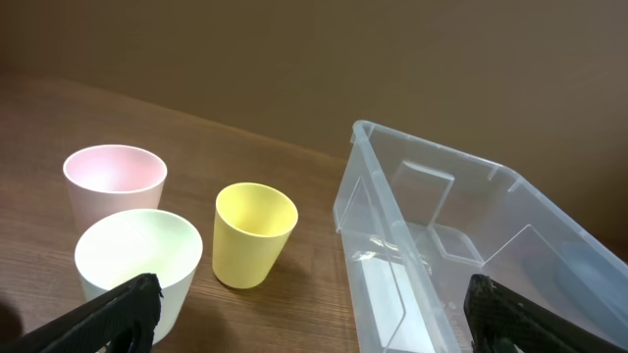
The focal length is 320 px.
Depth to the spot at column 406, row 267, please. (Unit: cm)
21.2 cm.
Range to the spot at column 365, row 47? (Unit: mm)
547 mm.
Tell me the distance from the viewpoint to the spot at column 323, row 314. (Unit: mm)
319 mm.
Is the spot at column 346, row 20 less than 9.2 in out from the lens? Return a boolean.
False
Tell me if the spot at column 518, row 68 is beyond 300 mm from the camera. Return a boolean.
True
